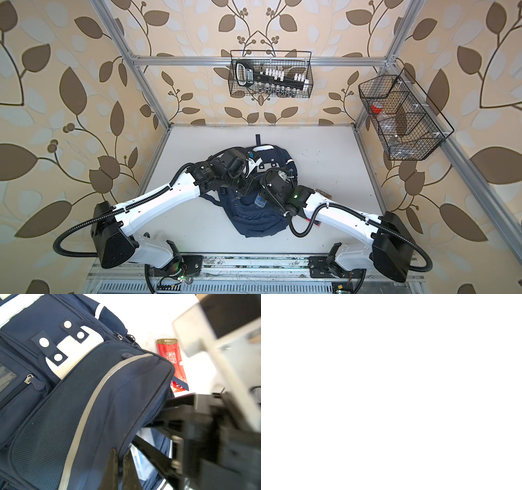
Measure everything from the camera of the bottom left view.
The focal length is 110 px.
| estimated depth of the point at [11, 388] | 0.15 meters. |
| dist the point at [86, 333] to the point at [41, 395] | 0.14 meters. |
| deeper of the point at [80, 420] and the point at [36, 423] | The point at [36, 423]. |
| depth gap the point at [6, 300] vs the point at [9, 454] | 0.06 meters. |
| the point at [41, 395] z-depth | 0.17 meters. |
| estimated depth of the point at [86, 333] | 0.22 meters. |
